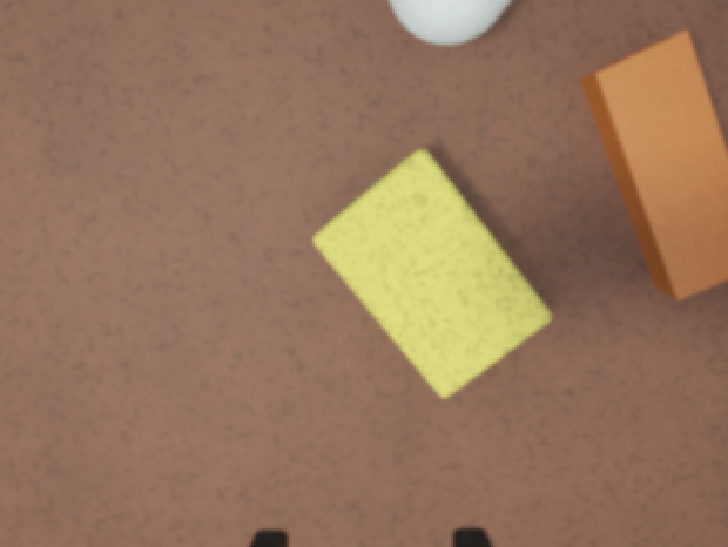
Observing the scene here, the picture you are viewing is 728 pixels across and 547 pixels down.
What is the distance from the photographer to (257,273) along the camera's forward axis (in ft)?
1.302

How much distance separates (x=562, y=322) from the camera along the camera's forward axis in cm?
39.8

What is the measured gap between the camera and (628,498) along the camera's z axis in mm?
415

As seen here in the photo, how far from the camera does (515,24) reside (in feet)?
1.228

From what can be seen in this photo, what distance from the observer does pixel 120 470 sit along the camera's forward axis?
0.417m

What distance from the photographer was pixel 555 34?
14.75 inches
